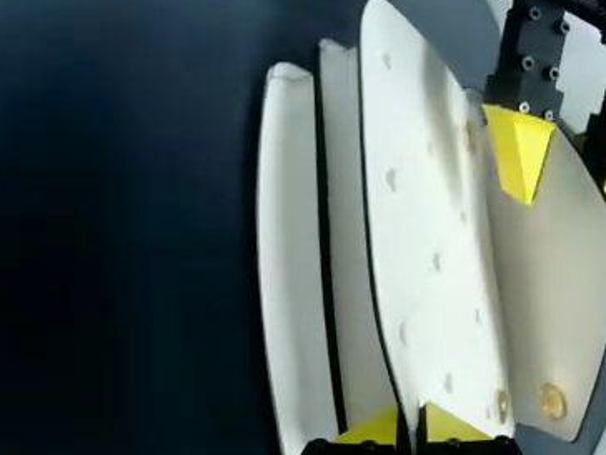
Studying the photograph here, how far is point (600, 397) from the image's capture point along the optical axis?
366 millimetres

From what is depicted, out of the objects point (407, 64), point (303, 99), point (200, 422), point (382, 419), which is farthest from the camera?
point (303, 99)

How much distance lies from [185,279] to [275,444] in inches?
2.87

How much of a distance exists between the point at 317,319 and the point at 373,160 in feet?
0.221

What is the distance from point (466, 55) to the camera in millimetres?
314

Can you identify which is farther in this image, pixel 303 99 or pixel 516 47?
pixel 303 99

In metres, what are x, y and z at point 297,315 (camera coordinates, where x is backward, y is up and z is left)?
(-0.137, -0.034, 0.003)

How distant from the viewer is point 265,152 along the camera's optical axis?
0.492 feet

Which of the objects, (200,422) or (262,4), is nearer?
(200,422)

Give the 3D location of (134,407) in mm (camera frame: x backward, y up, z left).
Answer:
(-102, -57, 63)

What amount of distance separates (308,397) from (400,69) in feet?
0.451

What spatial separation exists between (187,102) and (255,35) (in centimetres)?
5.9

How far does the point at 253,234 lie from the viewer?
0.477ft

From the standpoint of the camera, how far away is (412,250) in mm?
114

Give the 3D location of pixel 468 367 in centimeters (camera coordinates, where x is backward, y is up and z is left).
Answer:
(-12.5, -5.8, -6.6)

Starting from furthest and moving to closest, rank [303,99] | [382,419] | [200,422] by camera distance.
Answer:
[303,99], [200,422], [382,419]

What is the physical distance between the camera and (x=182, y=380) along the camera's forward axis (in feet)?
0.374

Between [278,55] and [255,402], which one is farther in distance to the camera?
[278,55]

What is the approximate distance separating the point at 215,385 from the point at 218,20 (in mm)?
167

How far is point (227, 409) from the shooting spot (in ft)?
0.390

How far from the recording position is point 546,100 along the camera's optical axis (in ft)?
0.354

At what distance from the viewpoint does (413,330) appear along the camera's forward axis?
107 mm

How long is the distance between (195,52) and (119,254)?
0.313ft
